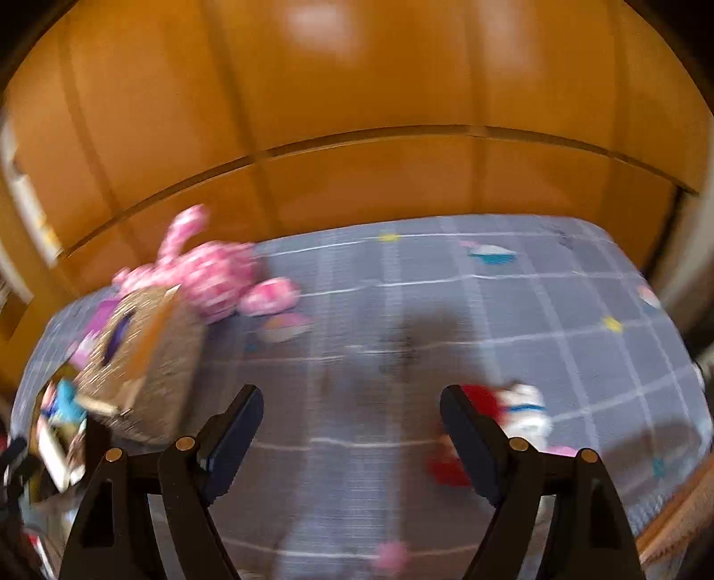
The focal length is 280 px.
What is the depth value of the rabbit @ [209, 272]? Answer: The camera is 28.8 cm from the rabbit @ [209, 272].
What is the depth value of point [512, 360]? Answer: The camera is 25.1 cm from point [512, 360].
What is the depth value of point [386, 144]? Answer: The camera is 38.5 cm from point [386, 144].
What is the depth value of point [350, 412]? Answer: The camera is 24.9 cm from point [350, 412].
